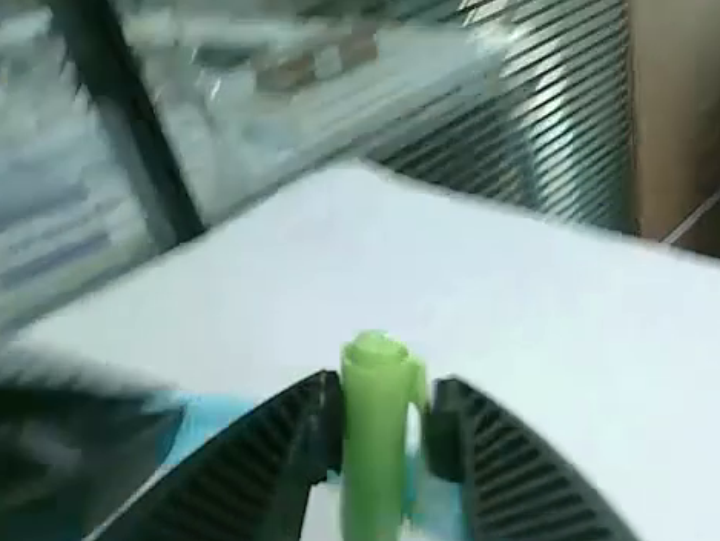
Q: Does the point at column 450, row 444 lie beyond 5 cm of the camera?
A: Yes
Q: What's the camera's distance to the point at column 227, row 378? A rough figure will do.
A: 48 cm
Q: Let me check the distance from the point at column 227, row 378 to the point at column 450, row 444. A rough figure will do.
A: 38 cm
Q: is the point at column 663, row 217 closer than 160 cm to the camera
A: Yes
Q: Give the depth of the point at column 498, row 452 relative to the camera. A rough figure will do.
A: 11 cm
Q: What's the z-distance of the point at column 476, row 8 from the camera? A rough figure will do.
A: 86 cm
